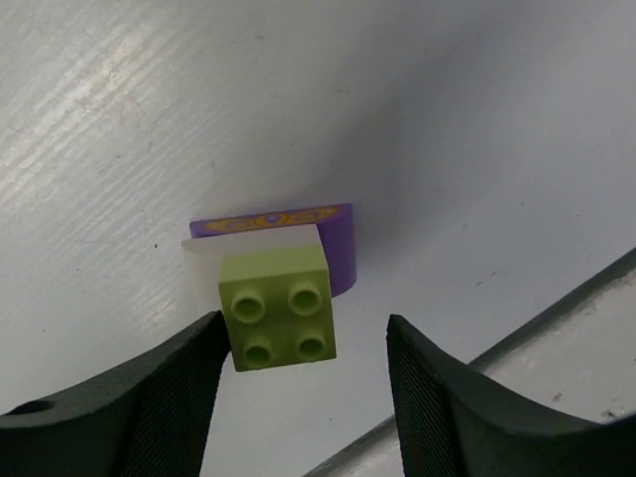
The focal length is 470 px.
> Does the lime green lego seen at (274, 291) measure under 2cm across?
No.
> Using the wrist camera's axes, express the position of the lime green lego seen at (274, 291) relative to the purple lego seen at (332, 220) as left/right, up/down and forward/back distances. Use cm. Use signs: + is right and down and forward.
-2, +2, -3
